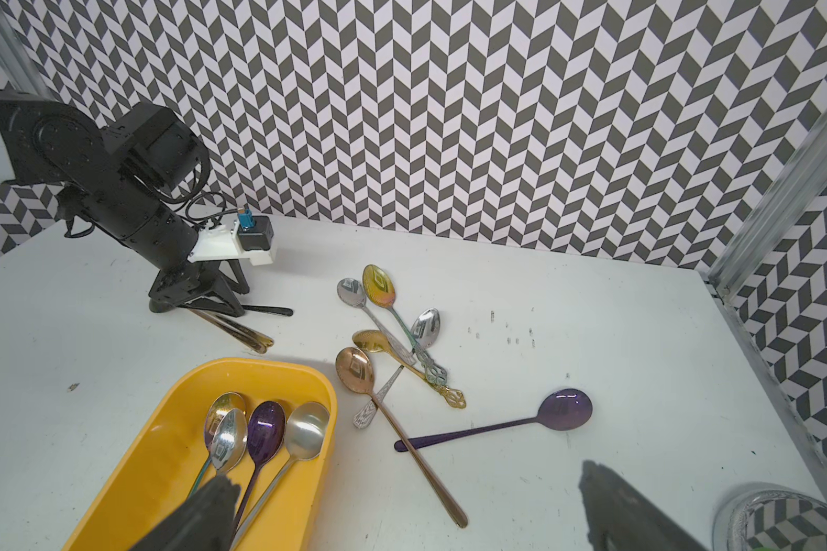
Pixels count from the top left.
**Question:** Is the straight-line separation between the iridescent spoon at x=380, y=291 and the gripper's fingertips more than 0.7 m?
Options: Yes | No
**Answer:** No

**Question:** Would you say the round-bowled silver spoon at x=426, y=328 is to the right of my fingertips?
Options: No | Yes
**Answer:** Yes

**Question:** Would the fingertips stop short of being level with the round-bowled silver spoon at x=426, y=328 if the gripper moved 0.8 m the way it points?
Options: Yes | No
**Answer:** No

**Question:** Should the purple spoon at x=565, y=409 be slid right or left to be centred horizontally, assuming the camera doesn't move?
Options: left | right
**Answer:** left

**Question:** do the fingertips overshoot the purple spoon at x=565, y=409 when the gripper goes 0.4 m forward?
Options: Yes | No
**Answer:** Yes

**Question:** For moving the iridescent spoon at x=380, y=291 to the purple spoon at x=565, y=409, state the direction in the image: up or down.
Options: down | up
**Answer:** down

